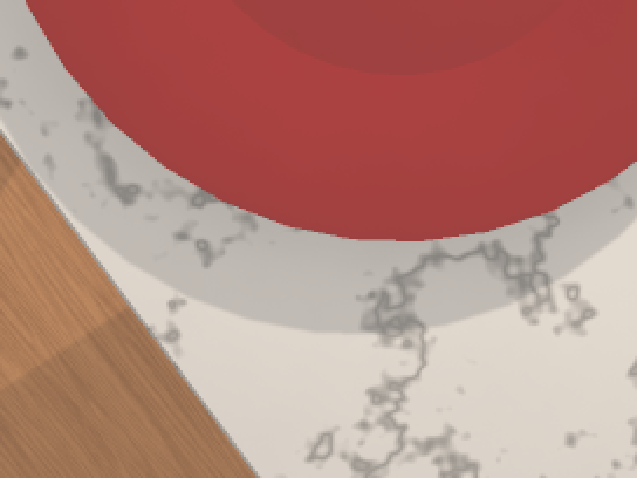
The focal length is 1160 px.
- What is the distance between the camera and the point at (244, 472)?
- 125.2cm
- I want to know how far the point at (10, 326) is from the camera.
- 123.5cm
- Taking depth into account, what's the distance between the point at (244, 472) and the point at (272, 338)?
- 86.0cm
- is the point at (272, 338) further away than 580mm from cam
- no
